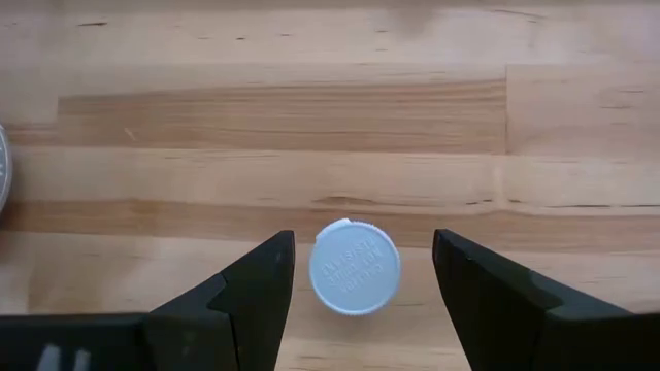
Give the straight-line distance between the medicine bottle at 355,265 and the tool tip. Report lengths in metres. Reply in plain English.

The separation between the fingertips and the medicine bottle at 355,265 measures 0.016m.

